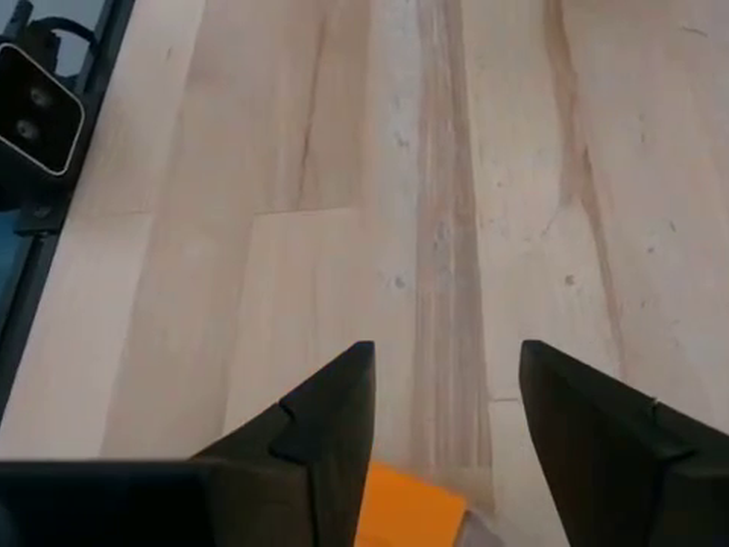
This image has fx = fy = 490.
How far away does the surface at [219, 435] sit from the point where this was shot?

Looking through the camera, the surface at [219, 435] is about 183mm away.

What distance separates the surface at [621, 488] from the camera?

The estimated depth of the surface at [621, 488] from the camera is 64mm.

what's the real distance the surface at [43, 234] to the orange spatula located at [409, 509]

The straight-line distance between the surface at [43, 234] and the orange spatula located at [409, 509] is 204mm.

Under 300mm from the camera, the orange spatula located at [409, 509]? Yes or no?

yes

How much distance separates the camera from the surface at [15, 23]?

Looking through the camera, the surface at [15, 23] is about 275mm away.

